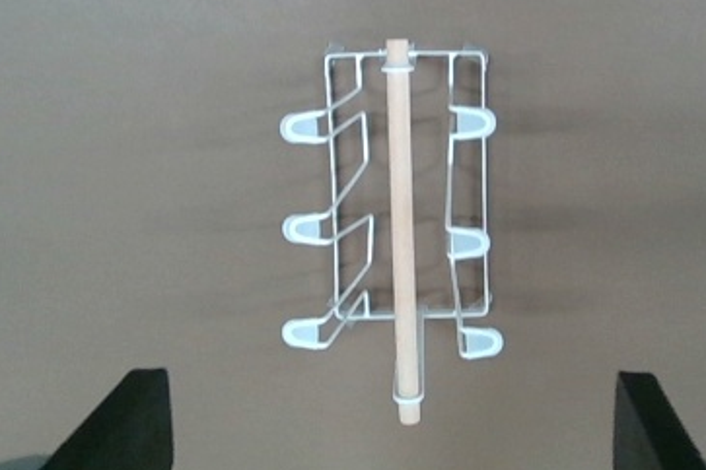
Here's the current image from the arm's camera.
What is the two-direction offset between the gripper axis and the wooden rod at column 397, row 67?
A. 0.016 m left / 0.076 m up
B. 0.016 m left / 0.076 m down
A
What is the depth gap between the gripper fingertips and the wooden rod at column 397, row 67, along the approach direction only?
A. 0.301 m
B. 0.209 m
A
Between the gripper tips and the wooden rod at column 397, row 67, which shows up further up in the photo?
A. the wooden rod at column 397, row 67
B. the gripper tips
A
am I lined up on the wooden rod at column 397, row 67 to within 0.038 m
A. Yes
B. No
B
